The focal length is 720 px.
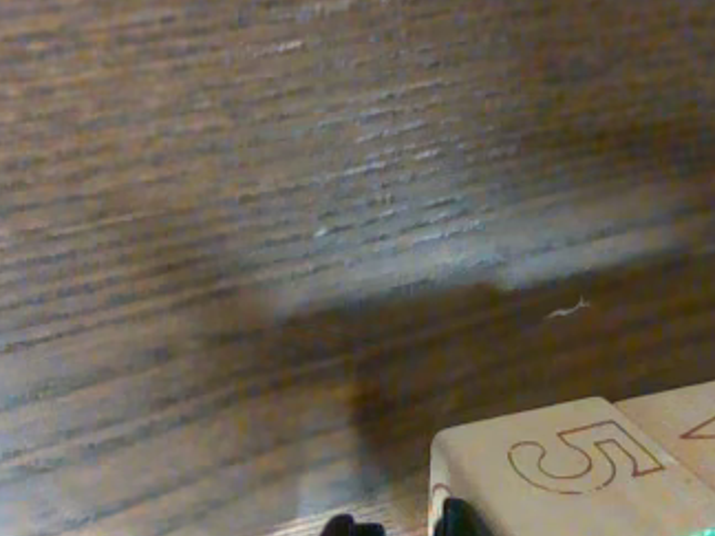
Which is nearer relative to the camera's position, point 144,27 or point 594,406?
point 144,27

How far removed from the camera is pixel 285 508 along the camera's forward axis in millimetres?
101

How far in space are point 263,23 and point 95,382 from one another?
4.6cm

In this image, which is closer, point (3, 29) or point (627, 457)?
point (3, 29)

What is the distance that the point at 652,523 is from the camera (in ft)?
0.280

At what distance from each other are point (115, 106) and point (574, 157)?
2.27 inches

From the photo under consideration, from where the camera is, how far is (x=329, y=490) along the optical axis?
4.01 inches

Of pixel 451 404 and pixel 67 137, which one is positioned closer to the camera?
pixel 67 137

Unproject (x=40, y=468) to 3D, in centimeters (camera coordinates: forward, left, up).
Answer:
(8.8, 3.9, -2.5)

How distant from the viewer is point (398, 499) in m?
0.106

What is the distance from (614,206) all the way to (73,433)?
0.077m

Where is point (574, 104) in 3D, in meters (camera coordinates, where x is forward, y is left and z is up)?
(0.093, -0.028, 0.021)

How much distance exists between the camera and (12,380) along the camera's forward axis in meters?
0.083

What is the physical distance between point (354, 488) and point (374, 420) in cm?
1.1

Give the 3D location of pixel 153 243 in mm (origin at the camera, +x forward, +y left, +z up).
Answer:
(83, 23, 3)

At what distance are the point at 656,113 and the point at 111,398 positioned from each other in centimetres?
8.0

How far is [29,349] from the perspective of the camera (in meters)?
0.083

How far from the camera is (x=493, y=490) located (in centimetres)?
9.2

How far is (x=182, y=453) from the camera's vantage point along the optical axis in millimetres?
93

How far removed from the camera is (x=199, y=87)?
7.9 centimetres
